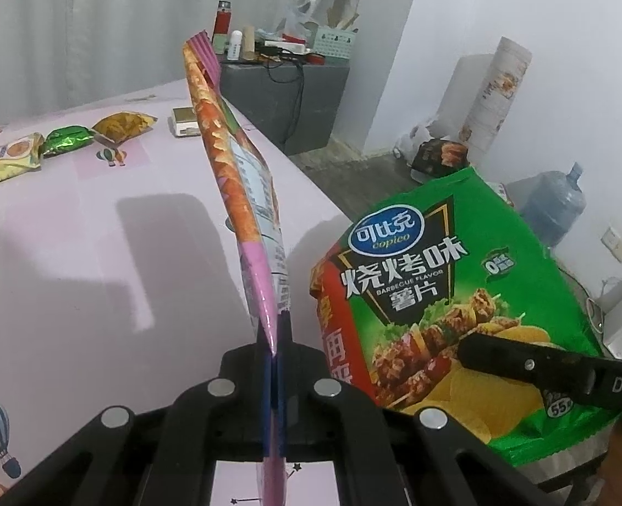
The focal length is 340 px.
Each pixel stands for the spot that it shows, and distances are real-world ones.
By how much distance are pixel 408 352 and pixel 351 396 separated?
0.370ft

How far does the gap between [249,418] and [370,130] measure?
1515mm

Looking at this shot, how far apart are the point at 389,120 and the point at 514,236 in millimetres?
1441

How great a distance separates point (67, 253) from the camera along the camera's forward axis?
0.825 ft

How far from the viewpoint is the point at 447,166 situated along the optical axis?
4.352 ft

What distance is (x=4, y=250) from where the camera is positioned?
8.92 inches

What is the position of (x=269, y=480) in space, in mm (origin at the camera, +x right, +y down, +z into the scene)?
(-11, 73, 90)

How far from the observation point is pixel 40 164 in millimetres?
320

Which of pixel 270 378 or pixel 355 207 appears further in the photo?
pixel 355 207

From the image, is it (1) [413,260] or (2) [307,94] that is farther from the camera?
(2) [307,94]

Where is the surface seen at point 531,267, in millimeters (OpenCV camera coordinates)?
(128, 10, 165)

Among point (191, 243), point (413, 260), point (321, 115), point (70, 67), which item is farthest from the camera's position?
point (321, 115)

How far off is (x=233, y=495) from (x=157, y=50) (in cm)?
110.6

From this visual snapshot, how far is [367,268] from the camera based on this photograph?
8.59 inches

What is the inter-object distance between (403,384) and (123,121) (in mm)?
432

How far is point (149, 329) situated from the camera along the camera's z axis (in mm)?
231

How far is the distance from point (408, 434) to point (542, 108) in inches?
67.87

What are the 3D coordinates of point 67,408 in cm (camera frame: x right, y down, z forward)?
(-16.2, 11.0, 16.8)

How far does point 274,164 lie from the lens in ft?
1.43

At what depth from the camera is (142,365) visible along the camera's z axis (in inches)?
8.27

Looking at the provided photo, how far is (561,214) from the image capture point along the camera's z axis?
118.9 cm

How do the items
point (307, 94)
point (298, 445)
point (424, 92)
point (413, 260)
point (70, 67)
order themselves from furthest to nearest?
1. point (424, 92)
2. point (307, 94)
3. point (70, 67)
4. point (413, 260)
5. point (298, 445)
